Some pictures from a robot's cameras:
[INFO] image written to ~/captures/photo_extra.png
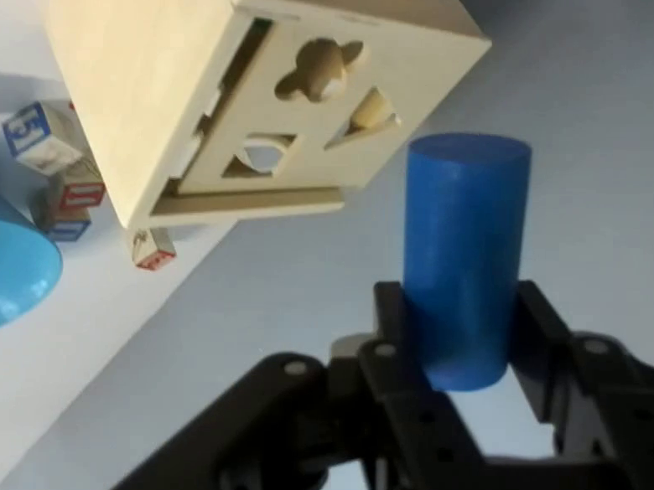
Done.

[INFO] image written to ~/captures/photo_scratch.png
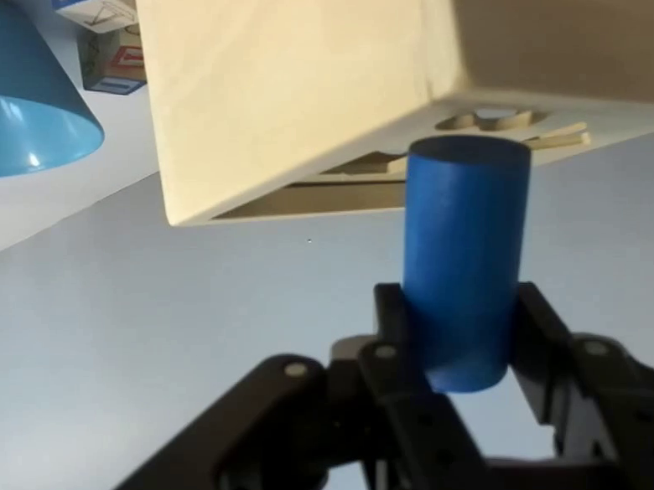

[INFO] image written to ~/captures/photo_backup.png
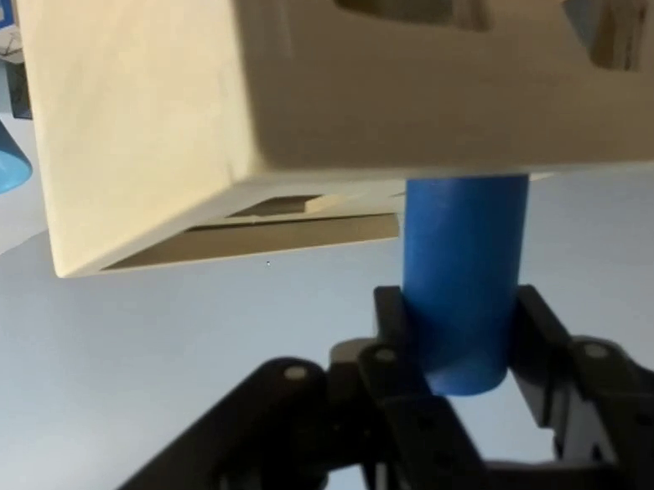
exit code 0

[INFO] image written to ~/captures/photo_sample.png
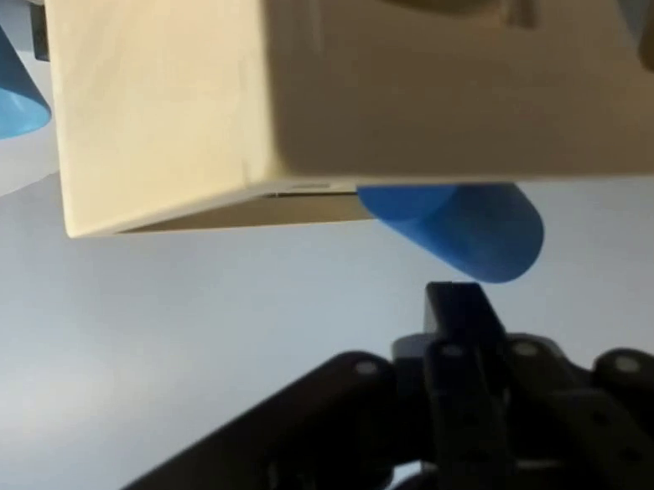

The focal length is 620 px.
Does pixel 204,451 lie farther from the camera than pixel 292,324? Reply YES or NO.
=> NO
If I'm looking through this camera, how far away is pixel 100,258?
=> 844mm
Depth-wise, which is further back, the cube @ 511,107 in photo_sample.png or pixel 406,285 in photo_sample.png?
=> pixel 406,285 in photo_sample.png
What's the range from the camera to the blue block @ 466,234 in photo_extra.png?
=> 141mm
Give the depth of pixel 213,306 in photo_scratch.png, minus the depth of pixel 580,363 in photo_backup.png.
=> 569mm
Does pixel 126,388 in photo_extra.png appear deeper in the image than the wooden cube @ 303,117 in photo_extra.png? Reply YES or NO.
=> YES
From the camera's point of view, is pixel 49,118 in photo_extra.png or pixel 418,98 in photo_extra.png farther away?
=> pixel 49,118 in photo_extra.png
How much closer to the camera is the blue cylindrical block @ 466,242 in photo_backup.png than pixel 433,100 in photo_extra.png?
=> 195mm
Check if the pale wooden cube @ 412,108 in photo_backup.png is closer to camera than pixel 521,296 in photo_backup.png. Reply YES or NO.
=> YES
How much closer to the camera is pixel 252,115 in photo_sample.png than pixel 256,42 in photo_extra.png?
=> 161mm
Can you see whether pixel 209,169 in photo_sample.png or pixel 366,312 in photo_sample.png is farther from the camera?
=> pixel 366,312 in photo_sample.png
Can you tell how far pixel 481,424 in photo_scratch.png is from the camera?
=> 445mm
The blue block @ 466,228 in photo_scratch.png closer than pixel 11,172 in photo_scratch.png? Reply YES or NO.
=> YES
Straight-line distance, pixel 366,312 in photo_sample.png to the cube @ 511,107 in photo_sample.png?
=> 389mm
